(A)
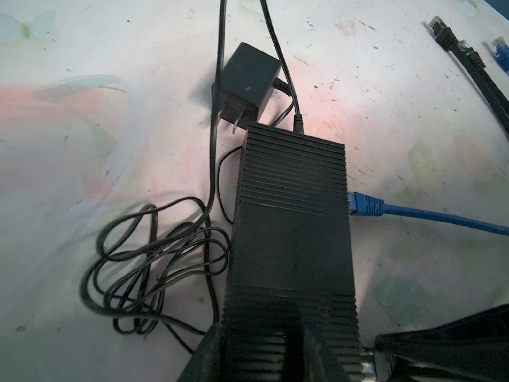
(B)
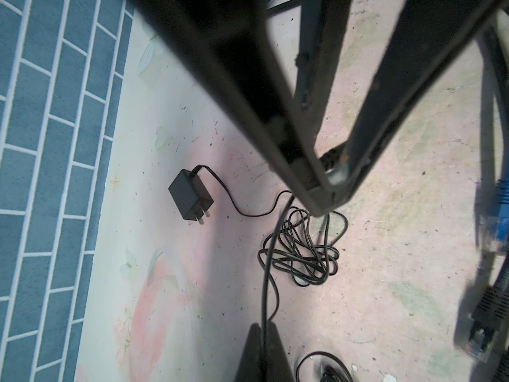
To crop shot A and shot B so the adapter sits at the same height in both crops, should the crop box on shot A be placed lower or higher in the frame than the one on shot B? Higher
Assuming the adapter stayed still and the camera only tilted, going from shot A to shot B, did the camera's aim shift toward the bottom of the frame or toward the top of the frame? Toward the top of the frame
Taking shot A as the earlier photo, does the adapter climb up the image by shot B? No
